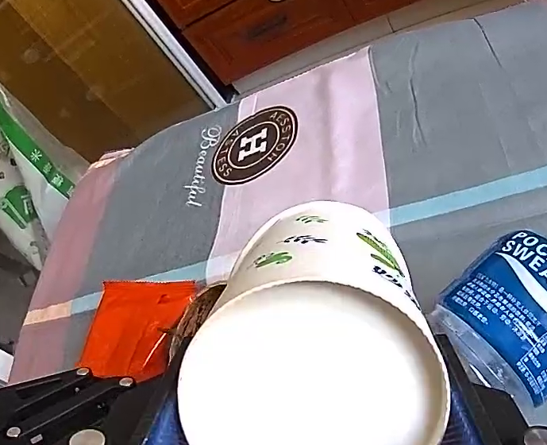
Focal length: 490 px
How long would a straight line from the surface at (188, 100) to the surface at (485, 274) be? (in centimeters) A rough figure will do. roughly 118 cm
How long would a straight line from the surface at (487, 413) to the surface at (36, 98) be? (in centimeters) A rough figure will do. roughly 106 cm
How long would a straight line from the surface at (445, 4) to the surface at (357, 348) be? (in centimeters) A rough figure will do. roughly 123 cm
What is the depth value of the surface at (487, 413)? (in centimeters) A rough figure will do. roughly 8 cm
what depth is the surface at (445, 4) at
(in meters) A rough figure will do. roughly 1.10 m
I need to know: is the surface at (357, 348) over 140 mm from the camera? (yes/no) no
